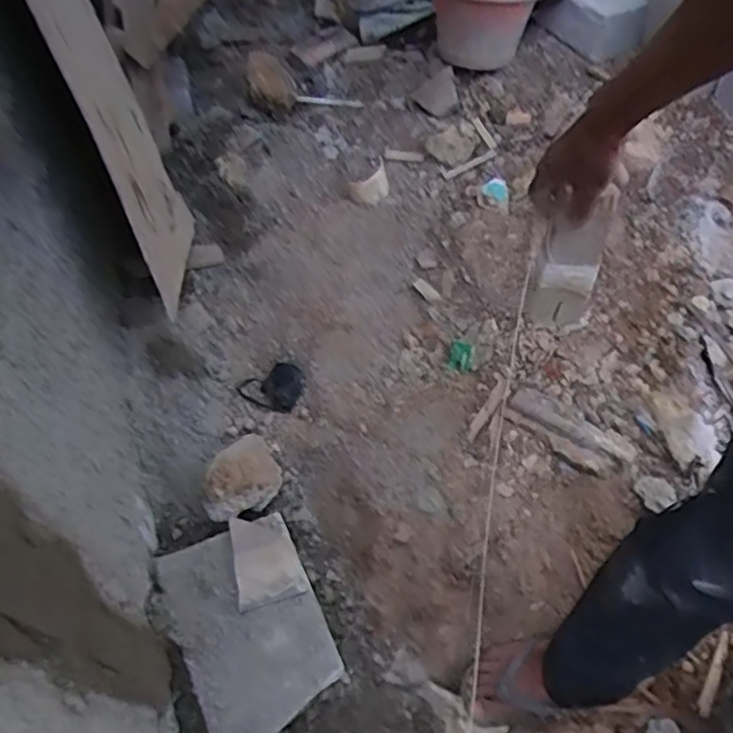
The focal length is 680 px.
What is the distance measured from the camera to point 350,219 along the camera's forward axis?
1.276 m

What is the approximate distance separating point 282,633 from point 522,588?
1.181 feet

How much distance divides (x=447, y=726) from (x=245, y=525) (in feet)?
1.351

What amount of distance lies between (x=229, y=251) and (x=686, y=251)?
2.627 feet

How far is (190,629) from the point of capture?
36.68 inches

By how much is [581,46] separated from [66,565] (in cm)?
135.6

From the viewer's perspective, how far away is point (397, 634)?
1.011m

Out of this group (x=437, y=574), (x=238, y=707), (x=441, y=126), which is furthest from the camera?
(x=441, y=126)

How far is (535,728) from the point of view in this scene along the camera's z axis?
99.8 centimetres

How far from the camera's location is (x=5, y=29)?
736 mm

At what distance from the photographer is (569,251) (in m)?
0.765

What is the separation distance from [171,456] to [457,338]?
498 mm

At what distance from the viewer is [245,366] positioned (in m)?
1.159

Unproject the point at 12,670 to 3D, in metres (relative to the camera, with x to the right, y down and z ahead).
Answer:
(-0.284, 0.244, 0.548)

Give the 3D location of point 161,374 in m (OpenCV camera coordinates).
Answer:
(-0.333, 0.012, 1.106)

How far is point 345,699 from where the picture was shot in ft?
3.319

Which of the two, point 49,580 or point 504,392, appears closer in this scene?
point 49,580

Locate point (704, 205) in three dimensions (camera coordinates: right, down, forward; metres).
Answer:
(0.573, -0.273, 1.156)

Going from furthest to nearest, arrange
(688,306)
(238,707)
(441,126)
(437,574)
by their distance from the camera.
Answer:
1. (441,126)
2. (688,306)
3. (437,574)
4. (238,707)

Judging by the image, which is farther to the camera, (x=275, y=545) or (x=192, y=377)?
(x=192, y=377)

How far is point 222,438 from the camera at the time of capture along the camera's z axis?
1.102 meters

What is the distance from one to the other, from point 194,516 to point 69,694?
1.491 feet
